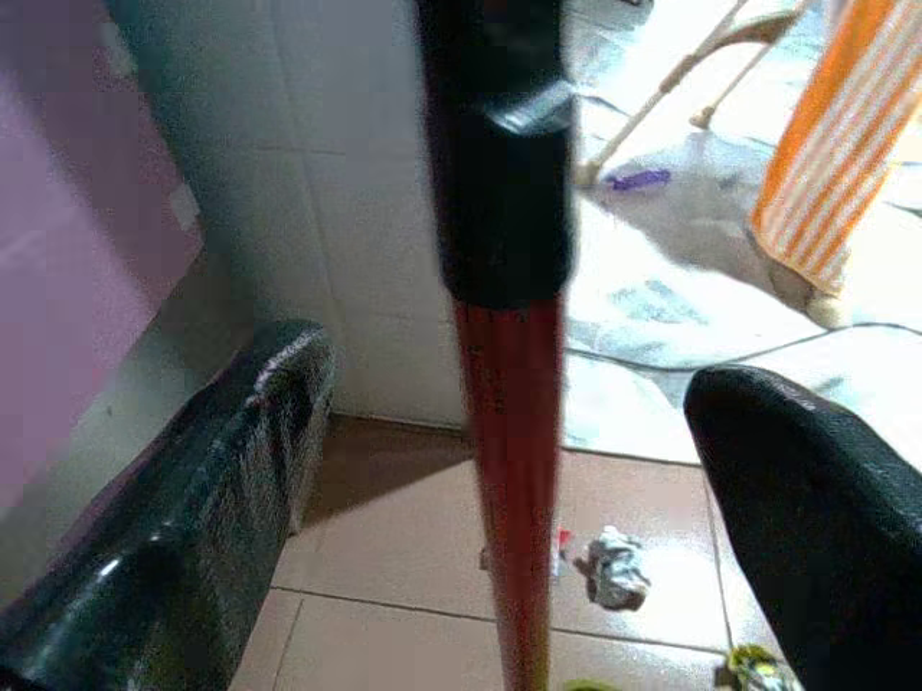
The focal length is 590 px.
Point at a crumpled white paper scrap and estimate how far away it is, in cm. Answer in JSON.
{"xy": [618, 566], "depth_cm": 80.8}
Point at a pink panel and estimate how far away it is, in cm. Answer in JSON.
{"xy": [72, 288], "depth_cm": 43.8}
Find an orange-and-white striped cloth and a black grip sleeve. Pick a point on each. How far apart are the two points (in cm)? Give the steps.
Orange-and-white striped cloth: at (850, 144), depth ≈ 102.7 cm
Black grip sleeve: at (504, 288), depth ≈ 8.1 cm
Offset in the image plane ≈ 76.0 cm
Depth offset = 102.7 − 8.1 = 94.6 cm
Distance = √(offset in the image plane² + depth offset²) = √(76.0² + 94.6²) = 121.3 cm
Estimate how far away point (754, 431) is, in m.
0.084
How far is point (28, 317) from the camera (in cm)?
40.2
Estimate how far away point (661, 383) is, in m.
1.058
